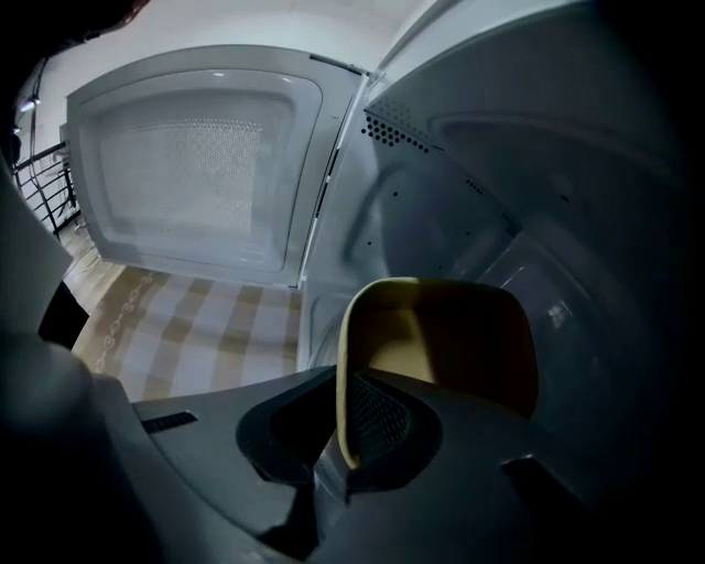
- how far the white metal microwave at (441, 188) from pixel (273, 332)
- 24.9 cm
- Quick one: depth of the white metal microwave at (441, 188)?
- 14.6 cm
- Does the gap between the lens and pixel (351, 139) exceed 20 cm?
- nope
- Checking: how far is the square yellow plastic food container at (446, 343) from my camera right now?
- 13.5 cm
